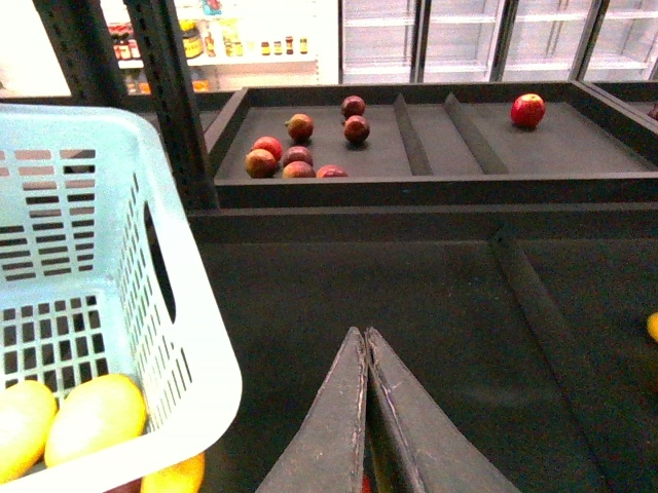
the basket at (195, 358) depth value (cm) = 21
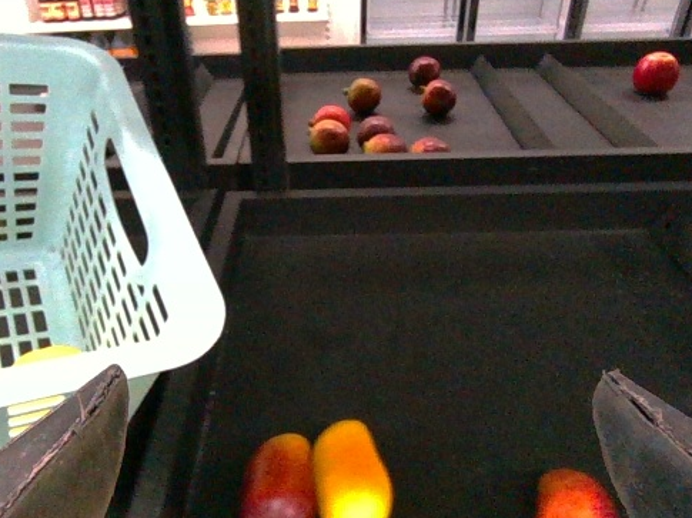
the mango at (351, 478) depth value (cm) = 49
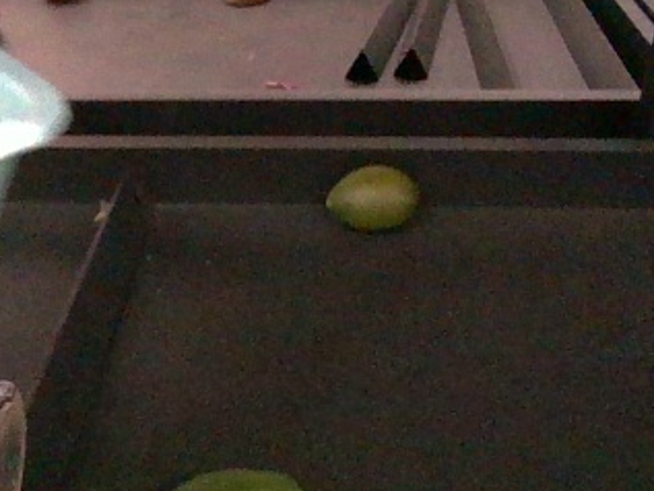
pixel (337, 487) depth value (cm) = 58
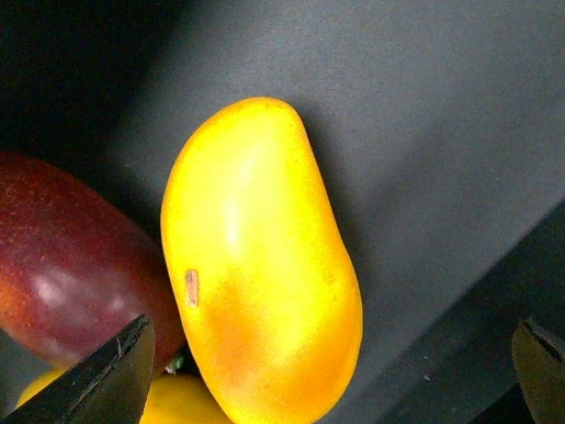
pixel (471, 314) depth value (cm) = 17
